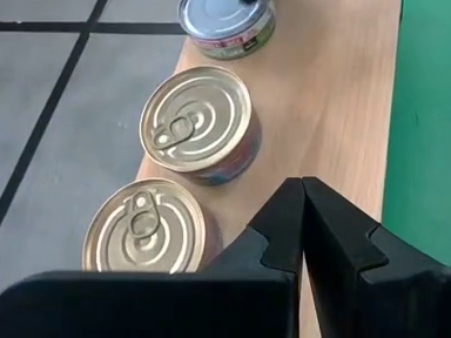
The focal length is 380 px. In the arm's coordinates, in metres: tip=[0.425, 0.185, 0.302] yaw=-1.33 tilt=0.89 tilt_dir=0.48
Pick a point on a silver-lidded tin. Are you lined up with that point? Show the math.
Silver-lidded tin: at (229, 27)
Spot straight below the gripper: (372, 296)
Error right in the picture ≈ -0.076 m
Error up in the picture ≈ 0.184 m
Picture right, in the arm's axes = (cos(yaw), sin(yaw)) = (cos(-1.33), sin(-1.33)) = (0.238, -0.971)
Picture up, in the arm's axes = (-sin(yaw), cos(yaw)) = (0.971, 0.238)
Move = error right * picture right + error up * picture up = -0.076 * (0.238, -0.971) + 0.184 * (0.971, 0.238) = (0.161, 0.118) m
New position = tip + move = (0.425, 0.185) + (0.161, 0.118) = (0.586, 0.303) m
Distance to move = sqrt(0.161^2 + 0.118^2) = 0.200 m
Lined up (within 0.02 m)? 0.200 >= 0.02, so no
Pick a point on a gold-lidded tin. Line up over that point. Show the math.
Gold-lidded tin: at (199, 120)
Spot straight below the gripper: (372, 296)
Error right in the picture ≈ -0.094 m
Error up in the picture ≈ 0.100 m
Picture right, in the arm's axes = (cos(yaw), sin(yaw)) = (cos(-1.33), sin(-1.33)) = (0.238, -0.971)
Picture up, in the arm's axes = (-sin(yaw), cos(yaw)) = (0.971, 0.238)
Move = error right * picture right + error up * picture up = -0.094 * (0.238, -0.971) + 0.100 * (0.971, 0.238) = (0.075, 0.115) m
New position = tip + move = (0.425, 0.185) + (0.075, 0.115) = (0.500, 0.300) m
Distance to move = sqrt(0.075^2 + 0.115^2) = 0.137 m
Lined up to begin with (within 0.02 m)? 0.137 >= 0.02, so no
